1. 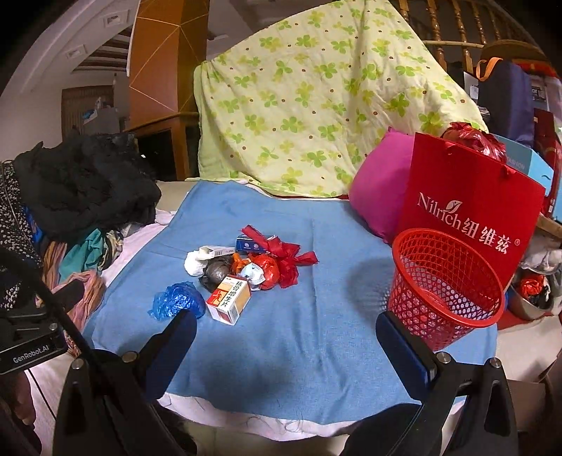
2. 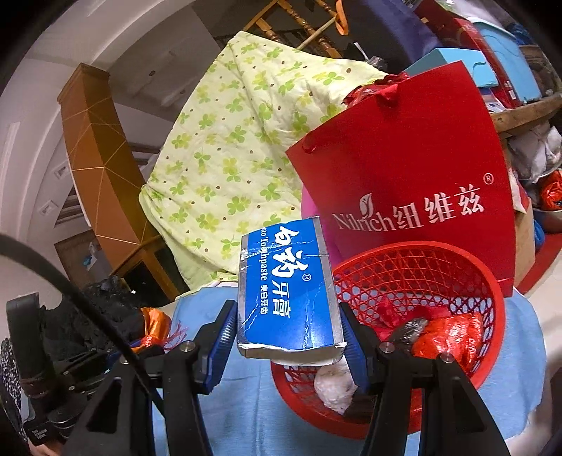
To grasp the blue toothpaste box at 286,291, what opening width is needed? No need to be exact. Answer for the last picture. About 0.05m
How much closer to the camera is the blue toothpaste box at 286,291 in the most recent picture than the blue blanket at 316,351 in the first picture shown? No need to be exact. 0.20m
